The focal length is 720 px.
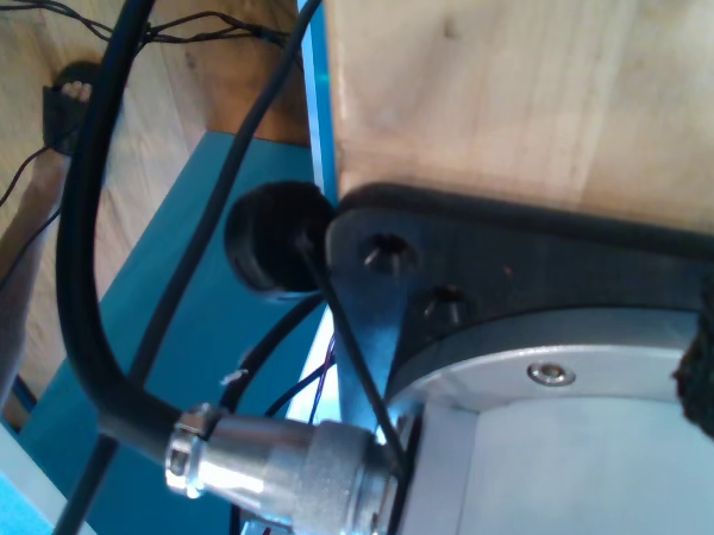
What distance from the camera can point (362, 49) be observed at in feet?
0.360

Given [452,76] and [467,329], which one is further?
[467,329]

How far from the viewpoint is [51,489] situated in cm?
29.1

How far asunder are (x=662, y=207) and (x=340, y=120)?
0.054 meters

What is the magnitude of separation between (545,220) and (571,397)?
0.035 metres

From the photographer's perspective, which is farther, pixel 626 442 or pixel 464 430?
pixel 464 430

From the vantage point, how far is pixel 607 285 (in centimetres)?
12.6

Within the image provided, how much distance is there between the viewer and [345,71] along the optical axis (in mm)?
114

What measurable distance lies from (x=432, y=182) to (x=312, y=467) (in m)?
0.065

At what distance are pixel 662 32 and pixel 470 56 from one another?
2.5 centimetres

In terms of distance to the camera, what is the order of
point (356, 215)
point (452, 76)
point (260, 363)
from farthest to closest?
point (260, 363) > point (356, 215) > point (452, 76)

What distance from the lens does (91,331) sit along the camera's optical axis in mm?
186

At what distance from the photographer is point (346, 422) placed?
177 millimetres

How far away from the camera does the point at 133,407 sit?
0.169 meters

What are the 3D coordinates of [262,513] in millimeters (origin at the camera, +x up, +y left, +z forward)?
(-52, 20, 154)

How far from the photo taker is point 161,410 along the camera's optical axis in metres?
0.167

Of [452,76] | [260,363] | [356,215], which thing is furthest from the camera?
[260,363]

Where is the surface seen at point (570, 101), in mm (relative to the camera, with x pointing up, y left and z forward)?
(24, -31, 107)

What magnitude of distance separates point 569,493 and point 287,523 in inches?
2.48

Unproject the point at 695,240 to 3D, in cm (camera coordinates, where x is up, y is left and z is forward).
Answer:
(0.4, -5.5, 11.9)

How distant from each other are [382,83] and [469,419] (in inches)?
2.80

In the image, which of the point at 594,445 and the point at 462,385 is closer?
the point at 594,445

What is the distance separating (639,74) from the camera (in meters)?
0.101
